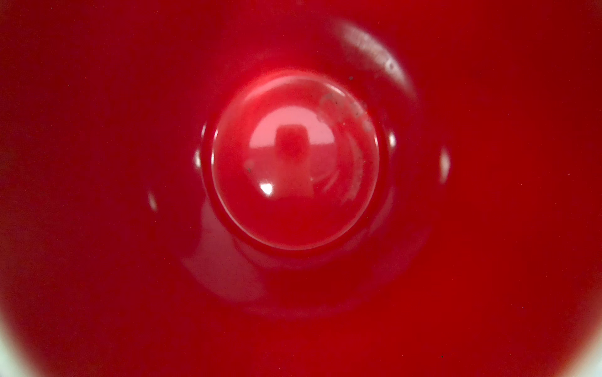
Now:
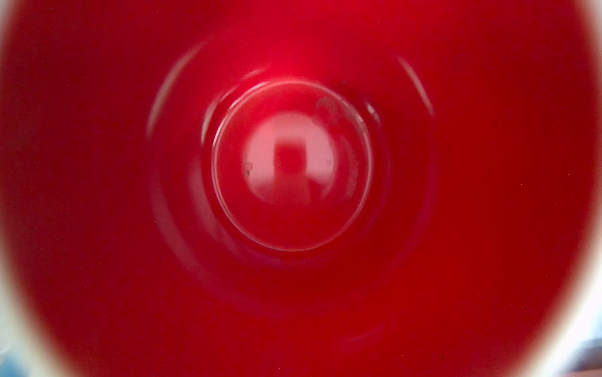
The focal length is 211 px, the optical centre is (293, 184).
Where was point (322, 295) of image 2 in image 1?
on the gripper
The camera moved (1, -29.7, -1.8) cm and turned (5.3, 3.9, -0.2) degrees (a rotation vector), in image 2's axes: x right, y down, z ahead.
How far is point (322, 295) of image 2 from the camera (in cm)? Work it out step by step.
Same point in image 1: it moves with the camera, so can't triangulate
Depth by eye ≈ 6.8 cm
